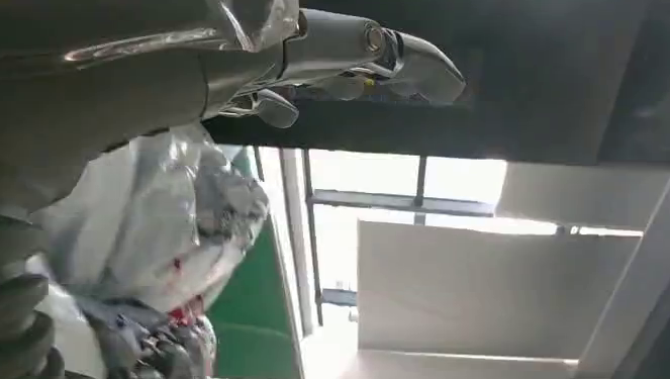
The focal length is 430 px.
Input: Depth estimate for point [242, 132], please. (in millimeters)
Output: ~415 millimeters
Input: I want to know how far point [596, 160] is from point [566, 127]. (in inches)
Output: ~1.6 inches
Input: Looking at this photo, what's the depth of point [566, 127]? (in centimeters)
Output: ~34.3 centimeters
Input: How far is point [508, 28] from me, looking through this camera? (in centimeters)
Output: ~31.5 centimeters
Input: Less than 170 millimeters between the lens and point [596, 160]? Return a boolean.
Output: false
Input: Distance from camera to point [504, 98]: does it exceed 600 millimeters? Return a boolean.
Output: false
